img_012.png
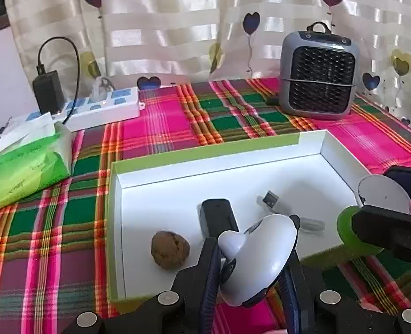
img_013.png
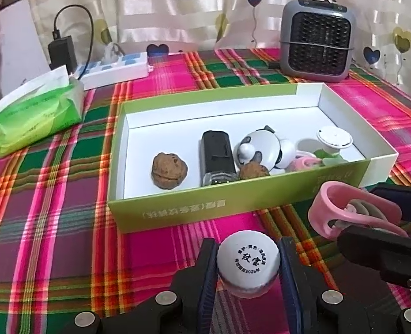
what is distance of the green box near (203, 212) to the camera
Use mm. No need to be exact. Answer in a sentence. The depth at the green box near (203, 212) is 192 mm.
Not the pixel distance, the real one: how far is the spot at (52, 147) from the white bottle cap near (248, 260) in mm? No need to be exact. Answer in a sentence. As the crow flies, the spot at (52, 147) to the white bottle cap near (248, 260) is 283 mm.
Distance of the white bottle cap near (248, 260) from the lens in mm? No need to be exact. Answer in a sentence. Seen from the camera, the white bottle cap near (248, 260) lies at a depth of 105 mm.
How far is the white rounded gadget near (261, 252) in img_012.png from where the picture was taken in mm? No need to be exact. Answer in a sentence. The white rounded gadget near (261, 252) in img_012.png sits 95 mm from the camera.
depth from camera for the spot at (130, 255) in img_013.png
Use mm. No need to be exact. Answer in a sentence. From the lens, the spot at (130, 255) in img_013.png is about 180 mm away.
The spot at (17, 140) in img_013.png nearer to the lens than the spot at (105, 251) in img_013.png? no
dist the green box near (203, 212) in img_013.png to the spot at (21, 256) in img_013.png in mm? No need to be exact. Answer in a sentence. The Euclidean distance from the green box near (203, 212) in img_013.png to the spot at (21, 256) in img_013.png measures 160 mm.
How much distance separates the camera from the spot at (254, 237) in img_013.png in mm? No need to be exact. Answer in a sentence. Along the camera's viewing axis, the spot at (254, 237) in img_013.png is 111 mm out.
